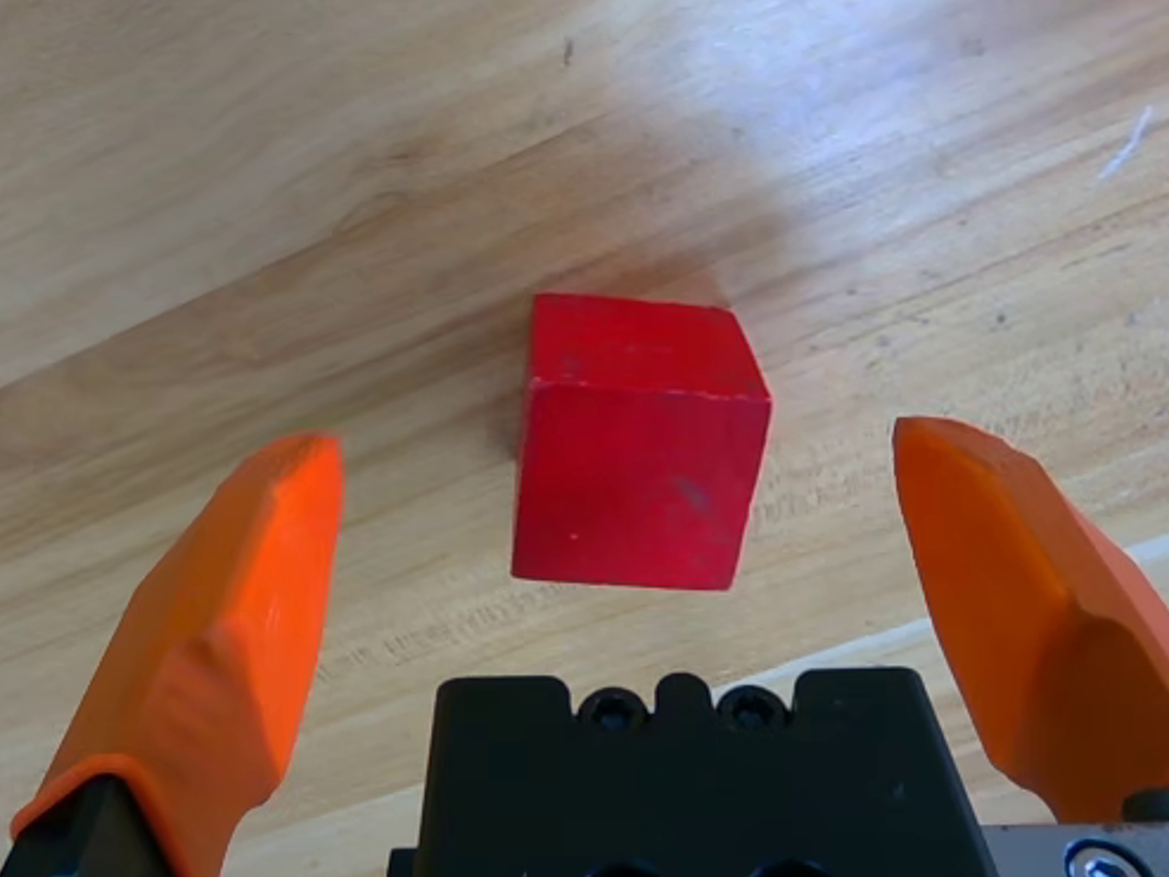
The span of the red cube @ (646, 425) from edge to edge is 3.9 centimetres.
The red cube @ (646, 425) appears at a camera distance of 14.8 centimetres.
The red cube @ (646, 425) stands 4.4 centimetres high.
